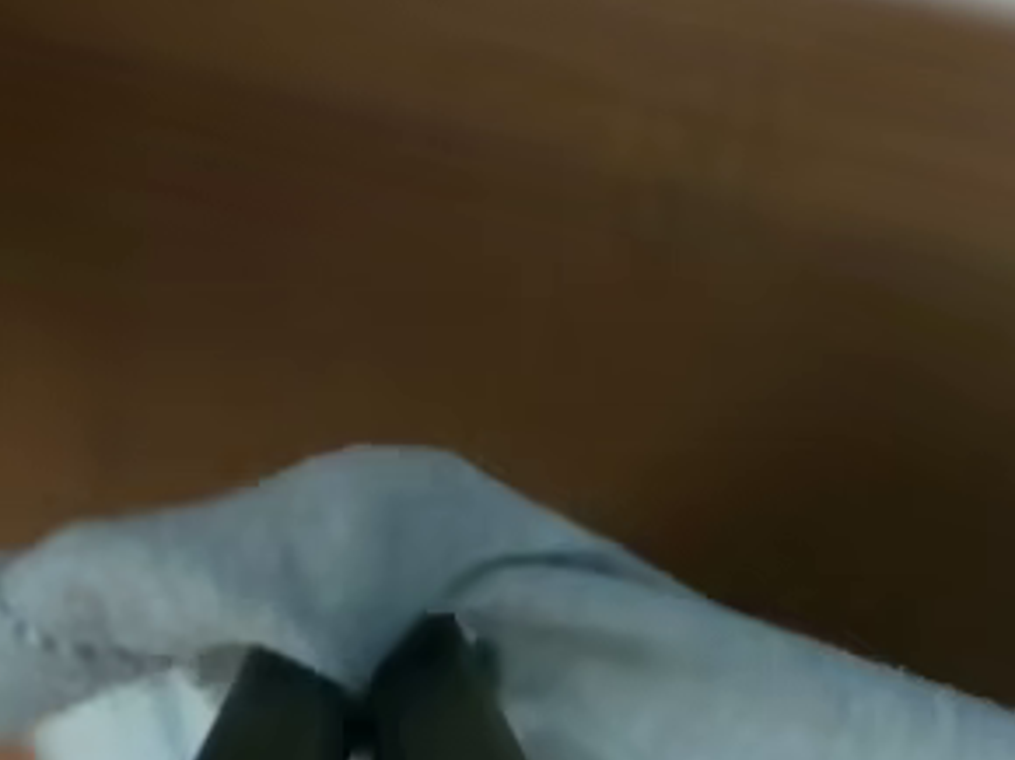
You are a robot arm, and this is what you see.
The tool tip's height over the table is 40 centimeters.
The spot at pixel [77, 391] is 0 centimeters above the table.
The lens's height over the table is 50 centimeters.
